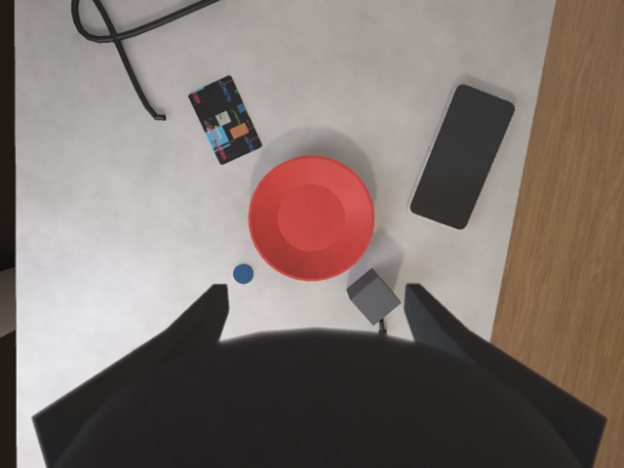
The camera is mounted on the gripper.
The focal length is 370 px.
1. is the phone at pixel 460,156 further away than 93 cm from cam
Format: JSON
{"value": false}
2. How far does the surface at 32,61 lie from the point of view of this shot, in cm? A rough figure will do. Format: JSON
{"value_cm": 41}
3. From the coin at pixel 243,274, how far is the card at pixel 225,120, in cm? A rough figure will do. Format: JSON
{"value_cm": 18}
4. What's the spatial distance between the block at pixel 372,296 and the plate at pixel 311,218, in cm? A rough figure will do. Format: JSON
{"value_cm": 11}
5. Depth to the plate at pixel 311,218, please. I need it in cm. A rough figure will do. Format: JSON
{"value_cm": 43}
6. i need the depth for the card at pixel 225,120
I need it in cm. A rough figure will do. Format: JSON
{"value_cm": 42}
